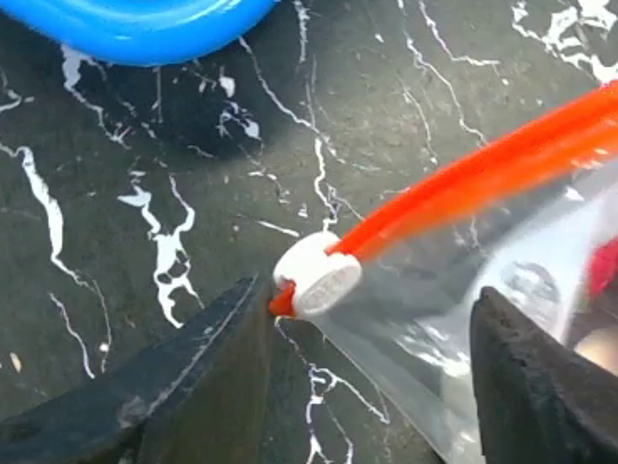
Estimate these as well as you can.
Prompt: Say the depth of point column 118, row 258. Answer in centimeters. Answer in JSON.
Response: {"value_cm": 31.8}

Prompt: How far is point column 198, row 412 to point column 352, row 429? Answer in centimeters. Answer in JSON.
Response: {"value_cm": 22.8}

Prompt: How much is the distance from point column 359, row 109 to point column 17, row 180? Answer in centimeters. Answer in JSON.
Response: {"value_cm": 14.9}

Prompt: What depth would a depth sensor at the camera report for point column 352, row 429? Answer in centimeters. Answer in JSON.
Response: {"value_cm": 31.2}

